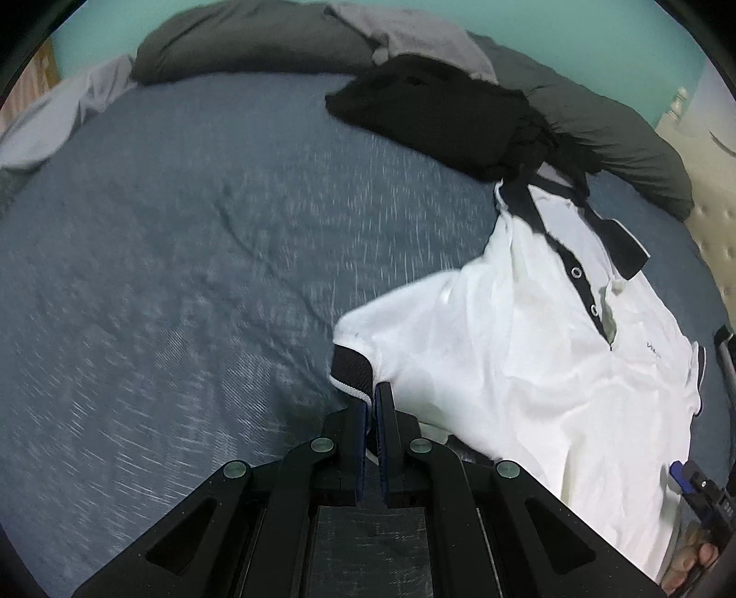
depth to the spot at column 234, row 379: 0.140 meters
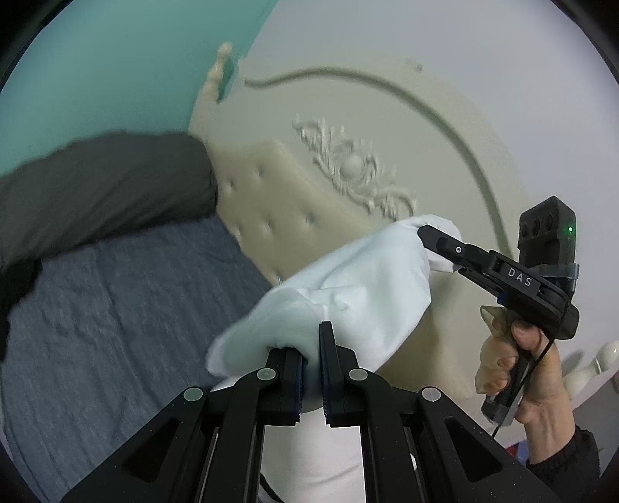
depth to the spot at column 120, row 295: 0.439 meters
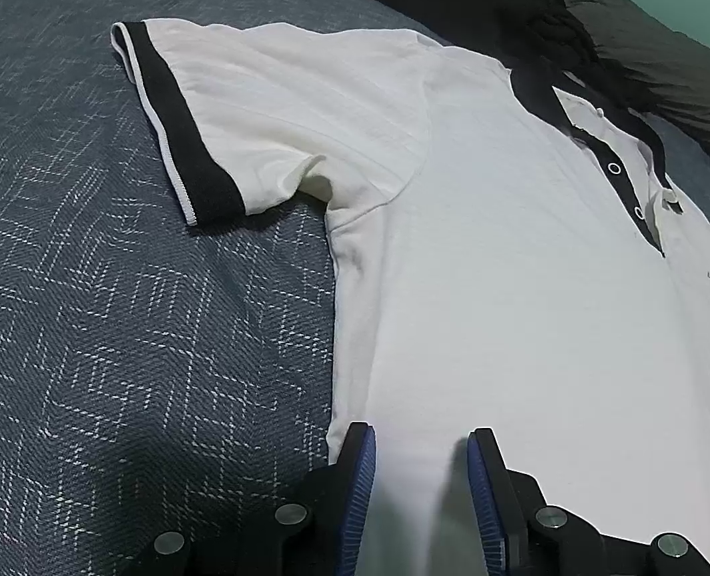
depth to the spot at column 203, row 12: 0.226 meters
